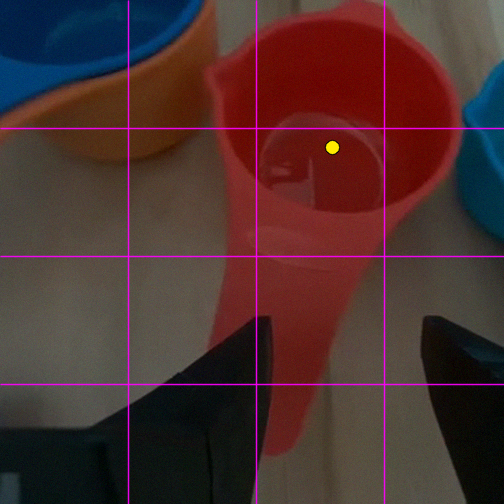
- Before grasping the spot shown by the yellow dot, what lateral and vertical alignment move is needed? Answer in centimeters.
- Left by 0.4 centimeters, up by 3.2 centimeters
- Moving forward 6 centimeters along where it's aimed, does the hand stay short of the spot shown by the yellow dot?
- Yes
